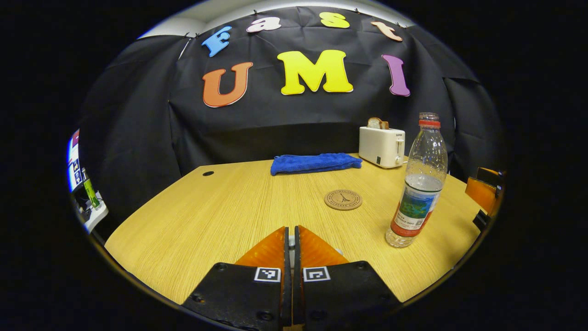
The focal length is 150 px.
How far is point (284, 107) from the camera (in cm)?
60.3
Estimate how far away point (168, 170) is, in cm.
60.7
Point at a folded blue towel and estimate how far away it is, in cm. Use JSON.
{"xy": [314, 163], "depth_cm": 49.9}
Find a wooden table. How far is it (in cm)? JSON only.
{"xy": [220, 207], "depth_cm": 30.7}
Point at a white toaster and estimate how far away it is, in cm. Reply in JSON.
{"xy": [381, 145], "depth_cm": 44.1}
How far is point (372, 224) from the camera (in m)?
0.222
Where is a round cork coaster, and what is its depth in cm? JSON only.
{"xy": [342, 200], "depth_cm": 30.7}
